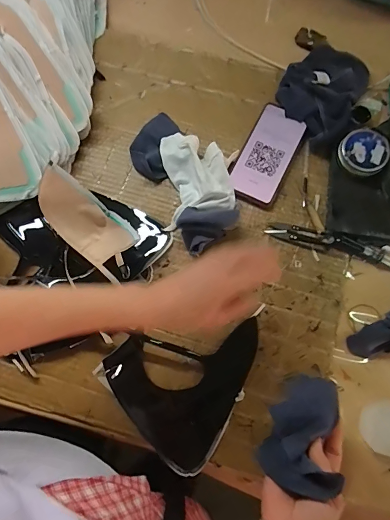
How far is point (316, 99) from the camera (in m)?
0.554
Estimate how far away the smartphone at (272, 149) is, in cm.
56.3
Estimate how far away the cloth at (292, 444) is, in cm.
39.7
